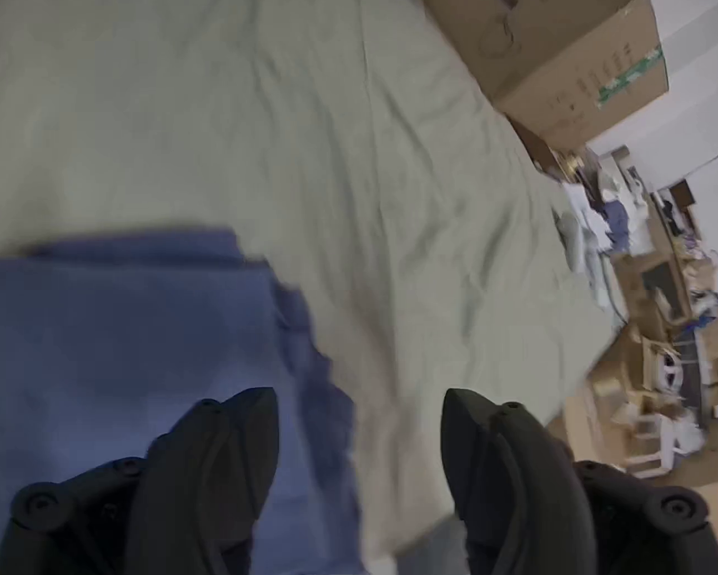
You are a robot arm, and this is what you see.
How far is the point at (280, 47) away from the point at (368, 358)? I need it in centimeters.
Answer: 34.7 centimeters
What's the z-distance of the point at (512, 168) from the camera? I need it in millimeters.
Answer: 531 millimeters
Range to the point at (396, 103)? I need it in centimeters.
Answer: 37.1 centimeters
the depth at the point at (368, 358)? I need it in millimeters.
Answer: 237 millimeters
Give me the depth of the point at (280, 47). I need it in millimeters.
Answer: 286 millimeters
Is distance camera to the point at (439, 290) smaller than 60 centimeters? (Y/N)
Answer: Y
